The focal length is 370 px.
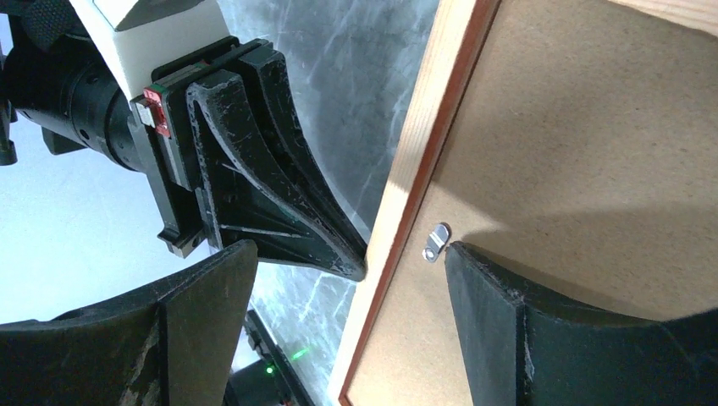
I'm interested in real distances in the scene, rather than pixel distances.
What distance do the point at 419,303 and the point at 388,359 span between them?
63mm

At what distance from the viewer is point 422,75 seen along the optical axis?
0.13 metres

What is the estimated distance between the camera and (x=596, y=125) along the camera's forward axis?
3.86 inches

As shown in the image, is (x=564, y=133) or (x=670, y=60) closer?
(x=670, y=60)

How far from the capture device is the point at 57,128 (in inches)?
7.55

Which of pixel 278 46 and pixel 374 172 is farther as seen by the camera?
pixel 278 46

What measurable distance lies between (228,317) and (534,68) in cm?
12.1

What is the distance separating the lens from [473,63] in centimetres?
12.2

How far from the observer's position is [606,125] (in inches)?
3.78

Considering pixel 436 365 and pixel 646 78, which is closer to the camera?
pixel 646 78

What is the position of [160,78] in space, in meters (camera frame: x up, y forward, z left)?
(0.049, 0.143, 0.081)

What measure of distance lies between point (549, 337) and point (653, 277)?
0.06 m

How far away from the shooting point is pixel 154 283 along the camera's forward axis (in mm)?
96

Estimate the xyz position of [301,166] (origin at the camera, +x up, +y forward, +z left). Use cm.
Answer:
(1.7, 18.2, 3.2)

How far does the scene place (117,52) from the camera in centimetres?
13.3

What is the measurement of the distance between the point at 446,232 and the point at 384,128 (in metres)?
0.06

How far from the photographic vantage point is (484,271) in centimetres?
10.4
